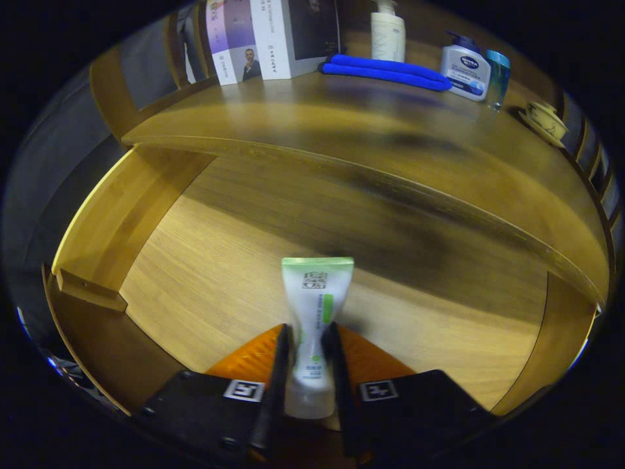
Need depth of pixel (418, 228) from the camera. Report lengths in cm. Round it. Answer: 20 cm
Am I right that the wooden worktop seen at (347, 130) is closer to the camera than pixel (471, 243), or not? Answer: Yes
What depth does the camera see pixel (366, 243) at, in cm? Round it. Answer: 19 cm
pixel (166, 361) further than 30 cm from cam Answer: No
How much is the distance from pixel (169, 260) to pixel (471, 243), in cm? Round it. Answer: 33 cm
